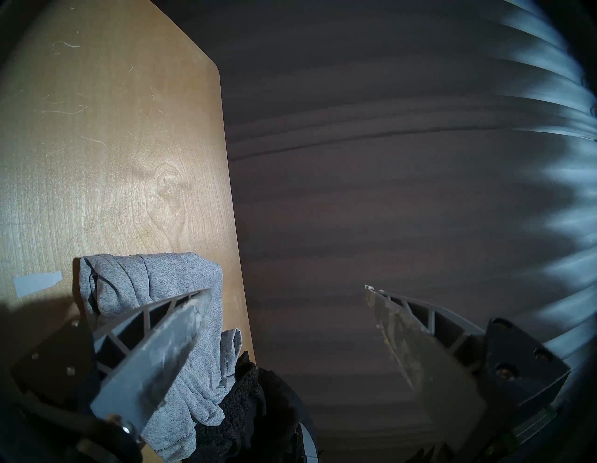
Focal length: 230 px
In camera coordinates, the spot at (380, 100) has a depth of 85.6 cm.
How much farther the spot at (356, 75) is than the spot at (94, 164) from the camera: 67.1 cm.
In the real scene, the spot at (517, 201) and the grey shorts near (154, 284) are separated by 124.2 cm, point to point.
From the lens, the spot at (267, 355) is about 106.1 cm away.
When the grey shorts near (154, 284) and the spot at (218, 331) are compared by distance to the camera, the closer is the grey shorts near (154, 284).
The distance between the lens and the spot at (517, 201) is 79.8 cm.
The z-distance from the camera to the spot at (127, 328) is 7.1 cm.
